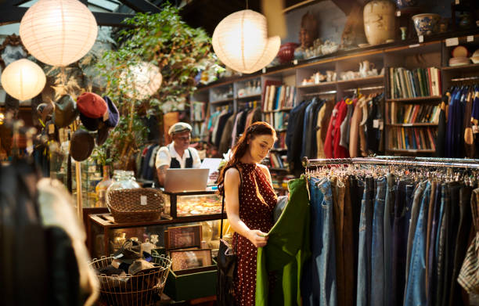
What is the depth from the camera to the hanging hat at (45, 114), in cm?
288.9
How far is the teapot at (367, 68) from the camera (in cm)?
523.0
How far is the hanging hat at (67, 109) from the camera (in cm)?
272.3
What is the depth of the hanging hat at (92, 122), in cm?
284.0
